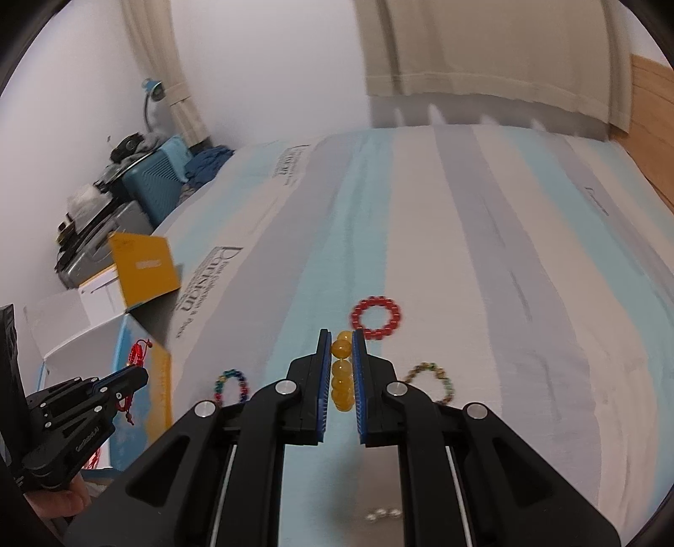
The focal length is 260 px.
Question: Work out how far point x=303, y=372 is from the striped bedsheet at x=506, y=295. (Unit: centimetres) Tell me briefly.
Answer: Just about 35.7 cm.

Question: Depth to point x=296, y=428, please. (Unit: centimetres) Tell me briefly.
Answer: I'd estimate 6.0 cm.

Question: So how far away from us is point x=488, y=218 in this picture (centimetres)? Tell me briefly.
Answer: The depth is 47.4 cm.

